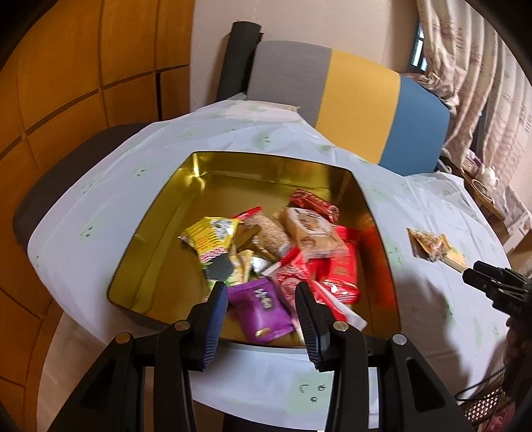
The purple pouch measures 44 mm across.
Comparing the yellow packet with the purple pouch, the object at greater depth is the yellow packet.
